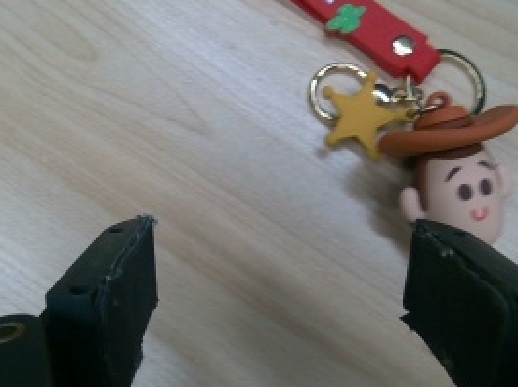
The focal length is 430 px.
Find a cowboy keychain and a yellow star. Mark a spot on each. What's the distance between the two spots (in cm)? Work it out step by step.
Cowboy keychain: at (454, 196), depth ~ 12.3 cm
Yellow star: at (366, 116), depth ~ 14.4 cm
Offset across the image ~ 3.5 cm
Depth offset = 14.4 - 12.3 = 2.1 cm
Total distance = sqrt(offset across the image**2 + depth offset**2) = sqrt(3.5**2 + 2.1**2) = 4.1 cm
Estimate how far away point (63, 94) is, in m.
0.149
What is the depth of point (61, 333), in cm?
6.8
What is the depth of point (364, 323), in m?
0.140
